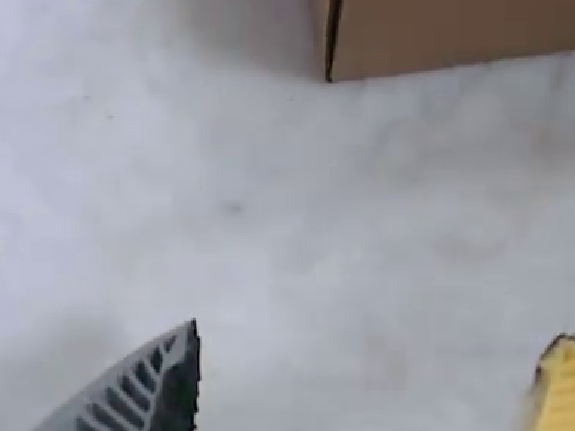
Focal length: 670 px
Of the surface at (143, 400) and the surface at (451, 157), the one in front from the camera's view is the surface at (143, 400).
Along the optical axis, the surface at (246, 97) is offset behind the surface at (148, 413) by 6.9 centimetres.
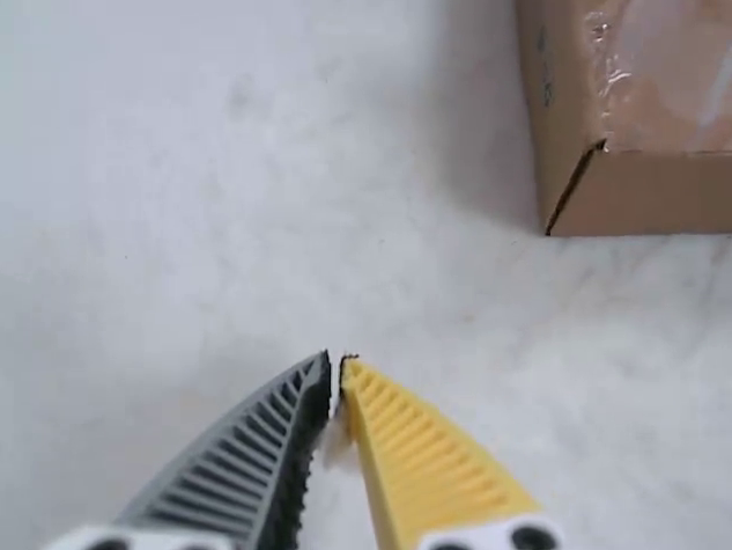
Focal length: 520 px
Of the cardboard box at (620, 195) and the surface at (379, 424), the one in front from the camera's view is the surface at (379, 424).
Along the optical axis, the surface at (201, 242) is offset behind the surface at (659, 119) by 5.8 centimetres.
